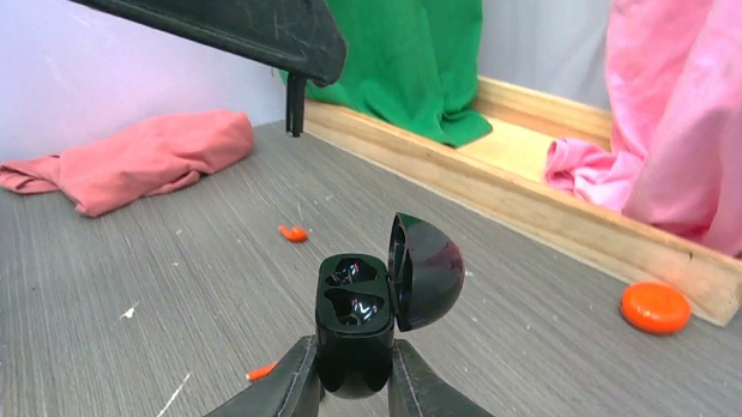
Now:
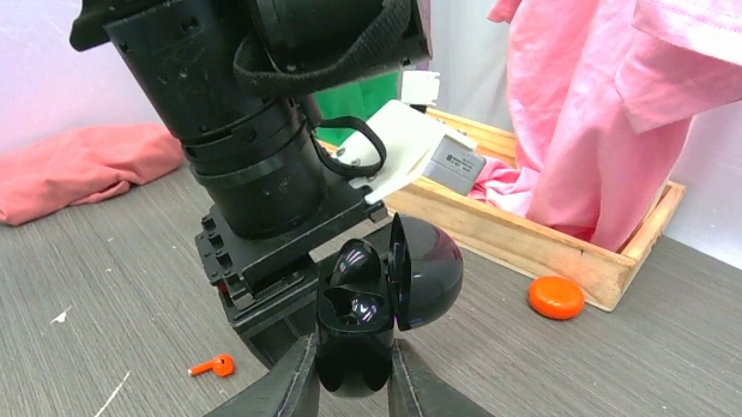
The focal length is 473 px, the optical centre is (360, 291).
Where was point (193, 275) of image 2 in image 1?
[256, 270]
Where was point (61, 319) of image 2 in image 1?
[129, 314]
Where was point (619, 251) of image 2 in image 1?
[739, 256]
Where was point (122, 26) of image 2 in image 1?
moved
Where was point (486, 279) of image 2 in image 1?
[570, 283]
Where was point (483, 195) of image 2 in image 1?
[571, 185]
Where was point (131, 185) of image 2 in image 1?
[201, 174]
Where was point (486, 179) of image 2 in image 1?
[575, 165]
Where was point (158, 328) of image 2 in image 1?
[220, 328]
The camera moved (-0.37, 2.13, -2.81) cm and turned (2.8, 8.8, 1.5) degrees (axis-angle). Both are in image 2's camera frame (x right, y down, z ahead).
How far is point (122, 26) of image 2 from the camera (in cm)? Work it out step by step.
Match in image 1: it moved, so can't triangulate
Estimated depth ≈ 16.7 cm
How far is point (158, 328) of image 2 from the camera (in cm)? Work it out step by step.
Match in image 1: (220, 328)
Lens distortion: small
Without the rotation = (220, 328) rotated by (-2.8, -8.8, -1.5) degrees = (137, 359)
Disparity in y = 359 - 328 = 31 px
Pixels from centre = 359 - 291 = 68 px
Depth = (focal length · move down - pixels from centre · move ahead) / disparity = (473 · 2.13 - 68 · (-2.81)) / 31 = (1007.49 - (-191.08)) / 31 = 1198.57 / 31 = 38.7 cm
